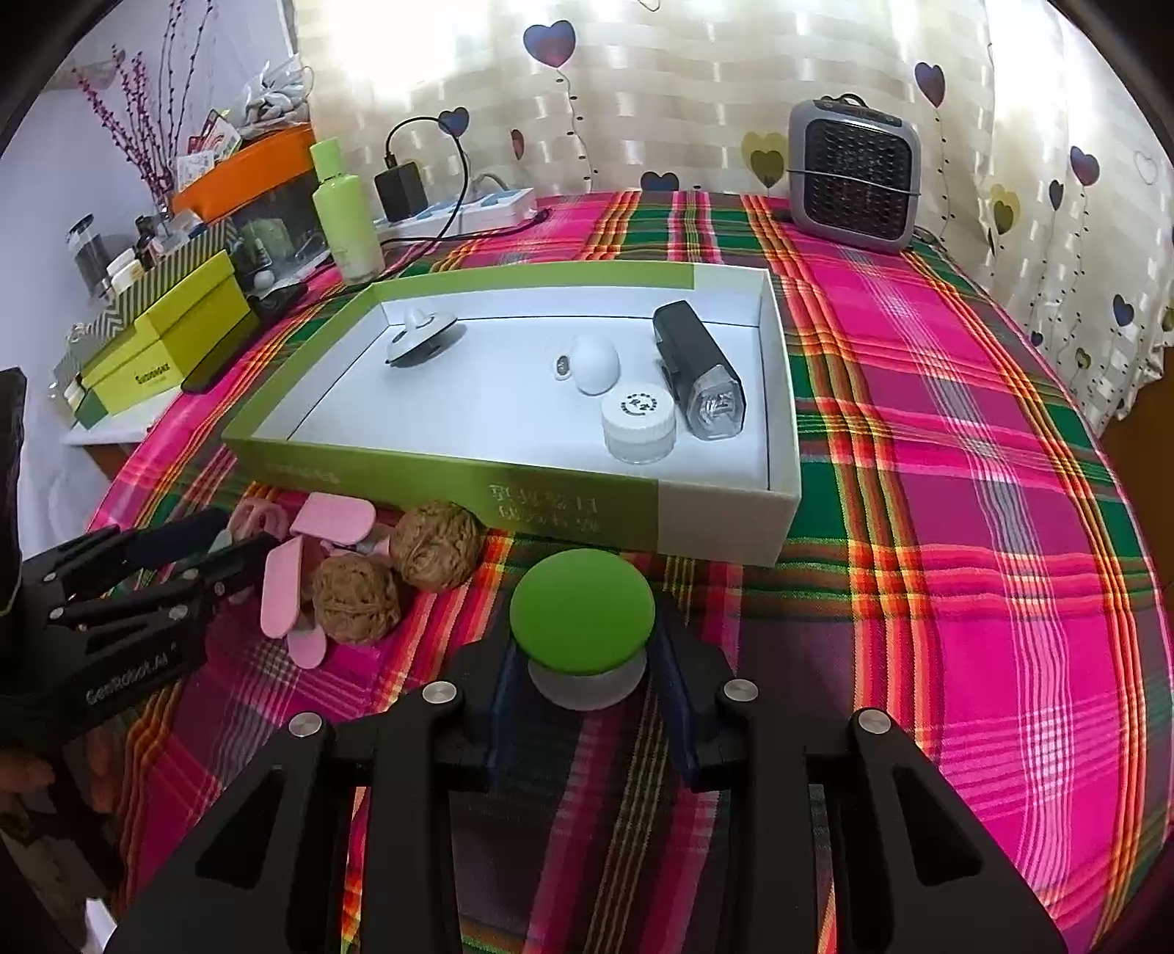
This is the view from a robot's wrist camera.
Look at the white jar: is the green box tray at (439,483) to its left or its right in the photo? Left.
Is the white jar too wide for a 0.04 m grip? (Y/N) N.
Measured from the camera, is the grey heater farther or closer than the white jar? Farther.
